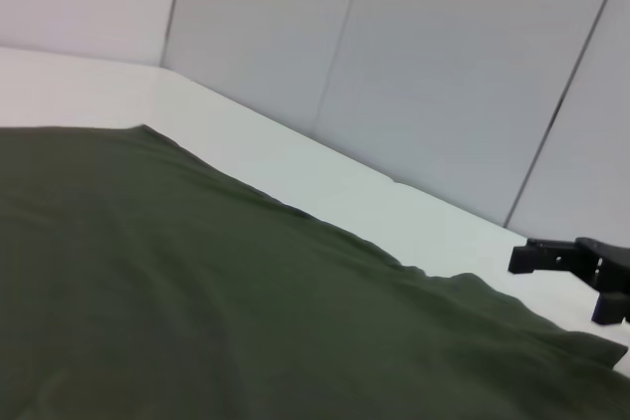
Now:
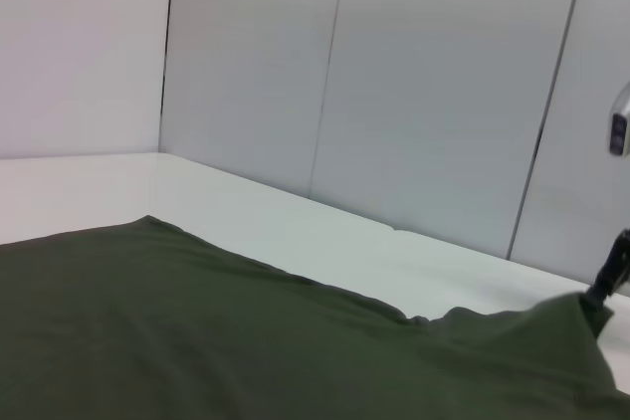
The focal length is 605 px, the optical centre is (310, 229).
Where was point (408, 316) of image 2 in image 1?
[403, 264]
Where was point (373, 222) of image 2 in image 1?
[374, 171]
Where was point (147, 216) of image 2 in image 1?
[143, 125]
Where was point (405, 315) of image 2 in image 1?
[400, 263]
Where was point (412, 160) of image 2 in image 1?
[424, 113]
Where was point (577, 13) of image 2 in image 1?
out of view
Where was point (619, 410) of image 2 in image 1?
[607, 384]
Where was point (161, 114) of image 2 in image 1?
[168, 28]
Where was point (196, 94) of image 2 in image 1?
[208, 11]
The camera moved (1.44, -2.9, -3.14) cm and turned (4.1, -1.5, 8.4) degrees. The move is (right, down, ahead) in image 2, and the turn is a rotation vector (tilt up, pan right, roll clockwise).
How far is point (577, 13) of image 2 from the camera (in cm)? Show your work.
In image 1: out of view, so can't triangulate
Estimated depth ≈ 86.2 cm
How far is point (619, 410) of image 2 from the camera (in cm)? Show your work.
In image 1: (607, 384)
Lens distortion: small
With the camera's turn undone = (607, 384) rotated by (-4.1, 1.5, -8.4) degrees = (656, 385)
Disparity in x = 656 − 619 = 37 px
Pixels from centre = 656 − 310 = 346 px
Depth = (focal length × move right − pixels from centre × move ahead) ÷ disparity = (605 × 1.44 − 346 × (-3.14)) ÷ 37 = (871.2 − (-1086.44)) ÷ 37 = 1957.64 ÷ 37 = 52.9 cm
